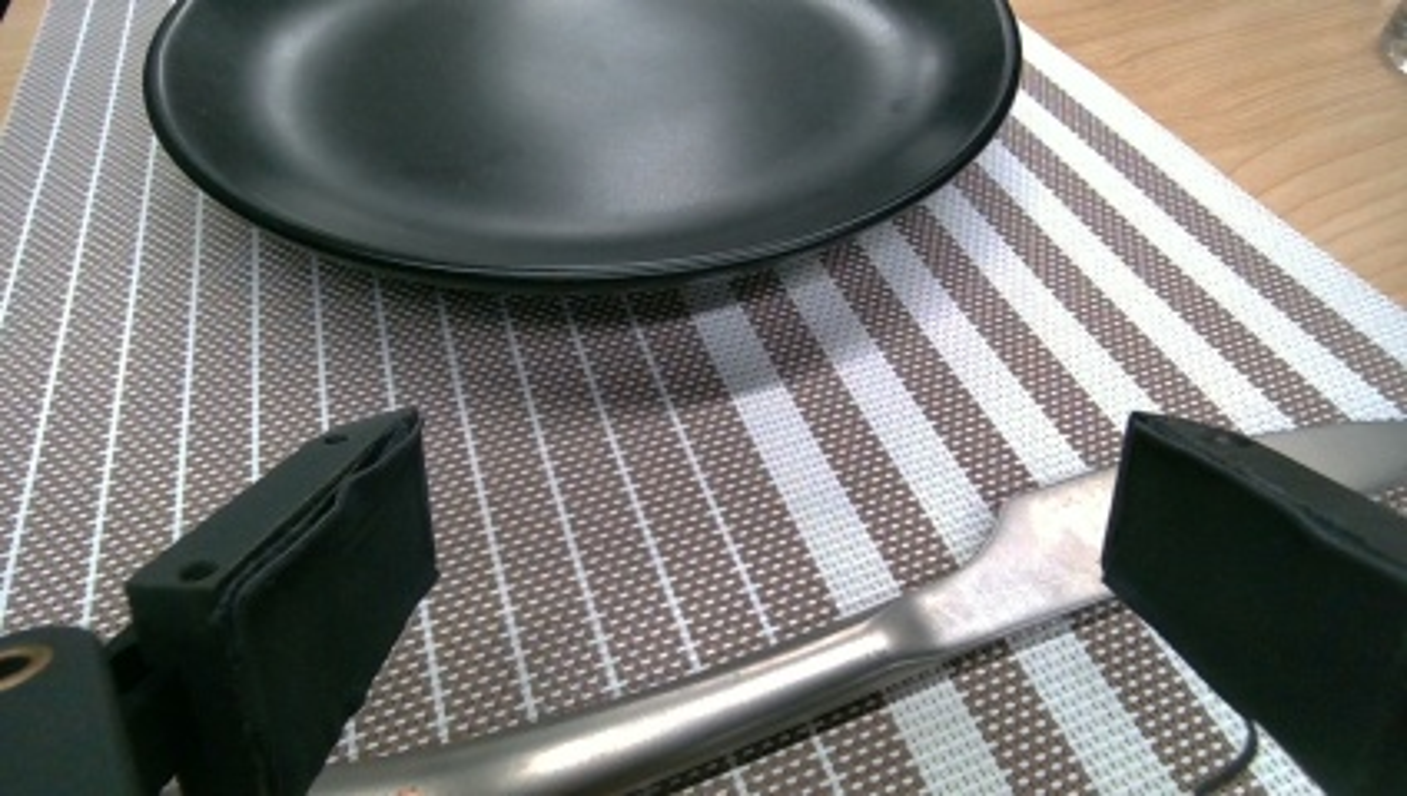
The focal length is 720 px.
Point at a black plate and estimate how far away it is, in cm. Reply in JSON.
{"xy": [482, 140], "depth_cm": 18.1}
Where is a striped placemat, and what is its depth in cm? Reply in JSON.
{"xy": [731, 456], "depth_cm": 13.5}
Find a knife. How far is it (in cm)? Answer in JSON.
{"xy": [602, 751], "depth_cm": 10.0}
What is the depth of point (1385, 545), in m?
0.06
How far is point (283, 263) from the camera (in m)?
0.17
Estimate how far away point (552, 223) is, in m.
0.16
